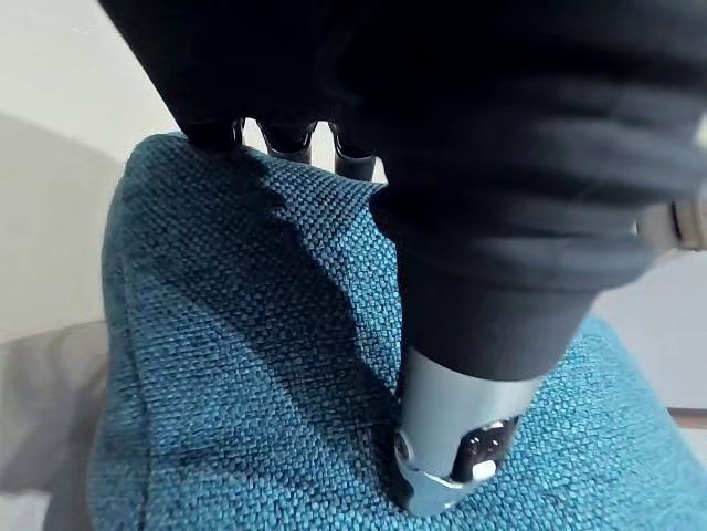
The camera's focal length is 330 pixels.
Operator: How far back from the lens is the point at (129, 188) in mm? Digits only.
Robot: 115
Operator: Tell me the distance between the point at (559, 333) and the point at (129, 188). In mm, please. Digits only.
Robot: 134
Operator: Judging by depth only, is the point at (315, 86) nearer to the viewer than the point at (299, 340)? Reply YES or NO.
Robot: YES
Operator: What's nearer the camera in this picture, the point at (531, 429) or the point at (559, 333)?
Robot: point at (559, 333)
